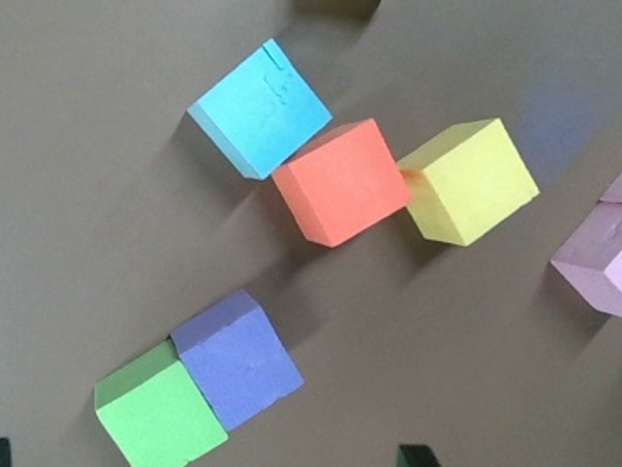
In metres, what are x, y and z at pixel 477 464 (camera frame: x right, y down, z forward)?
(0.129, 0.181, 0.526)

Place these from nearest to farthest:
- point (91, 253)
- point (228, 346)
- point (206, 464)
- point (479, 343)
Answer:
point (228, 346) → point (91, 253) → point (206, 464) → point (479, 343)

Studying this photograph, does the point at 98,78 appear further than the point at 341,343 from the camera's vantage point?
No

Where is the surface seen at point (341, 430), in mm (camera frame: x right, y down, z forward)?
(22, 146, 490)

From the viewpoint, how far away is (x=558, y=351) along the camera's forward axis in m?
0.54

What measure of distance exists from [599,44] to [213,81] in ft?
0.99

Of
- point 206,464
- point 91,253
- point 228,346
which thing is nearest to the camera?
point 228,346

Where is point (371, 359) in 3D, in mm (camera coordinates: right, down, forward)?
(44, 94, 492)

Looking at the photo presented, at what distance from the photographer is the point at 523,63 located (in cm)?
50.5

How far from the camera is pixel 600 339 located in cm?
54.7

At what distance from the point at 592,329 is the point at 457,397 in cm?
12.5

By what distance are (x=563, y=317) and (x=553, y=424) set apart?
0.09 meters

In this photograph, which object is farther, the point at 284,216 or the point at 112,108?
the point at 284,216

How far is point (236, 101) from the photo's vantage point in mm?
387

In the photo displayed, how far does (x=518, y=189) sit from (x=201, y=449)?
0.27 metres

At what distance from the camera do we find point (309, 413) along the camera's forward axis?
1.581ft

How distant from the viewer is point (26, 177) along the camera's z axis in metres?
0.41

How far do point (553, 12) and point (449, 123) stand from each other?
0.388ft

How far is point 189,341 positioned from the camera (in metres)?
0.41

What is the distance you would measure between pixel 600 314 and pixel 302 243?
25.5 cm

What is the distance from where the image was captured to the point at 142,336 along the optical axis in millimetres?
442

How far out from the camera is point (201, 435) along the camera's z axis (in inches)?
15.69

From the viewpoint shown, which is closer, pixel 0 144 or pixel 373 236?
pixel 0 144
